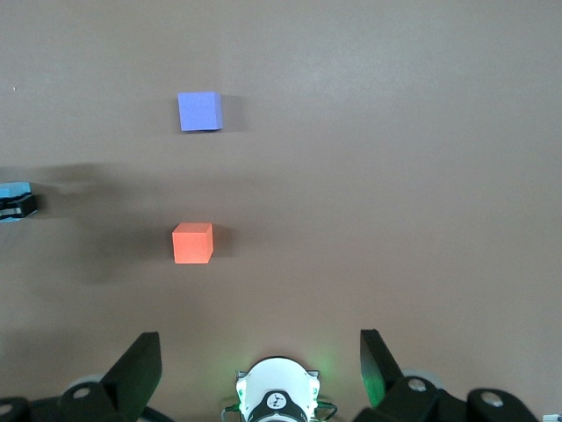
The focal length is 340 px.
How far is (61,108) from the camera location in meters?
0.61

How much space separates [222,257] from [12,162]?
434mm

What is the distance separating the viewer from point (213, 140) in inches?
24.61

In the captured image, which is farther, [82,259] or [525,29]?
[82,259]

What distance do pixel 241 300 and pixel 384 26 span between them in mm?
581

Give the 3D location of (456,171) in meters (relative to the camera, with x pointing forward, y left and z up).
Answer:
(0.640, -0.328, 0.077)

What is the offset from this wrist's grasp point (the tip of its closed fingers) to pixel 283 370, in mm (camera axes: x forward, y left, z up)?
(567, -11, -281)

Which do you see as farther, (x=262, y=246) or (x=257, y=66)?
(x=262, y=246)

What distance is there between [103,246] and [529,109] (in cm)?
85.3

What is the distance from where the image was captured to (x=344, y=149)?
2.065ft

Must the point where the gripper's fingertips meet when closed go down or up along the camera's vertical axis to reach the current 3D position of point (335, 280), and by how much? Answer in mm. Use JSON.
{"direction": "down", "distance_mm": 80}

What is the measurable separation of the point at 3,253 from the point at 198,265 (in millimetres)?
397

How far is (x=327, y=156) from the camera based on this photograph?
0.63 metres

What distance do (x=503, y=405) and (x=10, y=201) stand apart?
75.4 cm

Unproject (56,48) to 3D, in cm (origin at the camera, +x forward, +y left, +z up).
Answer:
(58.2, 39.2, 28.3)

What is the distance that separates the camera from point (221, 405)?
79.2cm

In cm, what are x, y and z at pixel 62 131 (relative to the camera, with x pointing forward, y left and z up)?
(62.1, 40.7, 14.9)

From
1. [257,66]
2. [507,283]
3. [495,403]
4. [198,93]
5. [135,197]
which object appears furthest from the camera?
[507,283]

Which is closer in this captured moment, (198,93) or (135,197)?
(198,93)

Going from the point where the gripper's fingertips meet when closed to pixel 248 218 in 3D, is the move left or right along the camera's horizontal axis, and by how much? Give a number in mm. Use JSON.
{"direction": "left", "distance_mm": 58}

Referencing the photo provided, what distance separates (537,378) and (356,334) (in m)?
0.44

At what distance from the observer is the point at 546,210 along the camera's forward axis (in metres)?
0.66

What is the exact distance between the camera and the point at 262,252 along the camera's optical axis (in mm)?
686

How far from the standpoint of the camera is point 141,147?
629 mm

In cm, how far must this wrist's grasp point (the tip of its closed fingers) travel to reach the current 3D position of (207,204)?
51.9

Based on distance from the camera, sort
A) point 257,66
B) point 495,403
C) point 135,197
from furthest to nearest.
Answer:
point 135,197 → point 257,66 → point 495,403

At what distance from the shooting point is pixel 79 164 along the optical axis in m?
0.64
